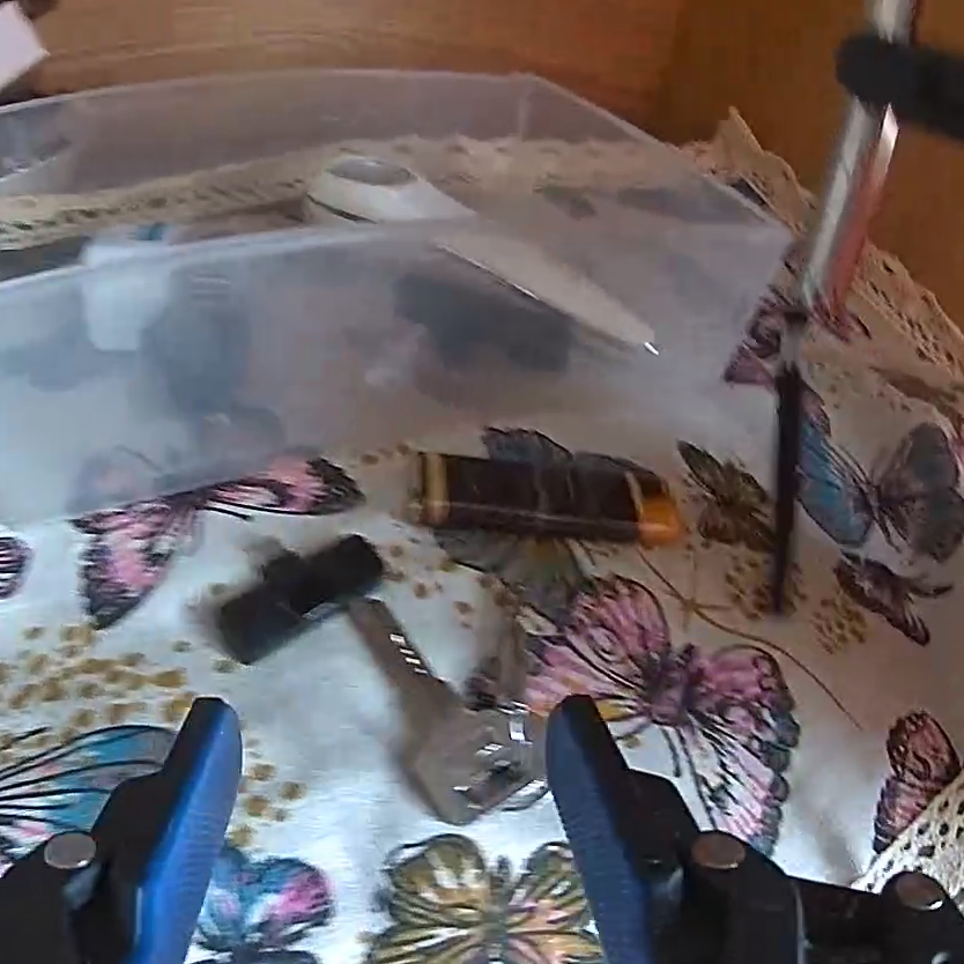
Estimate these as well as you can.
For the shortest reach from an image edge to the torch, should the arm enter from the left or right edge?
Right.

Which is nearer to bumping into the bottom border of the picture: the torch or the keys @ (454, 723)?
The keys.

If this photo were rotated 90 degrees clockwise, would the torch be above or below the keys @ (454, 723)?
Below.

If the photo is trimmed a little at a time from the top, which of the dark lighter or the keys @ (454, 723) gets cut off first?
The dark lighter.

